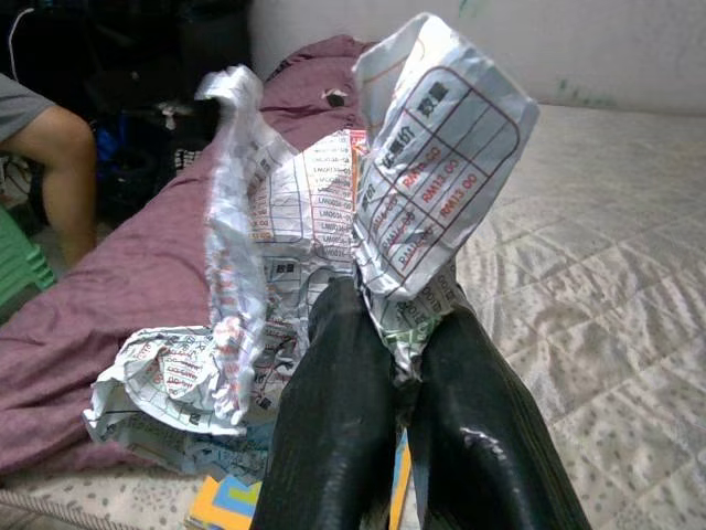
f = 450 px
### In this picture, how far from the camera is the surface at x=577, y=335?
57.2 centimeters

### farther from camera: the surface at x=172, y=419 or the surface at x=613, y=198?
the surface at x=613, y=198

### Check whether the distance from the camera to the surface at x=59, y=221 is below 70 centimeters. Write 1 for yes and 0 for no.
0

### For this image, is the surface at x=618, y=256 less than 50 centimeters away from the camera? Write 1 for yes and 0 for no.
0

